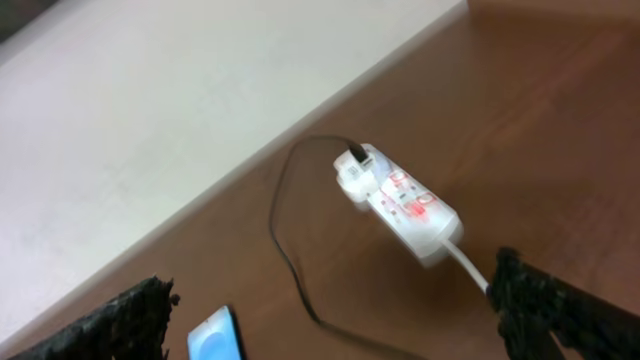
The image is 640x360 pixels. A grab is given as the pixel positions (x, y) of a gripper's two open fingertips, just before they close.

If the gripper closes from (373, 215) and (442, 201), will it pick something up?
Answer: No

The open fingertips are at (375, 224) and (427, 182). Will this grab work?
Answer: Yes

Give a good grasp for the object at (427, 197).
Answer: [[379, 230], [432, 187]]

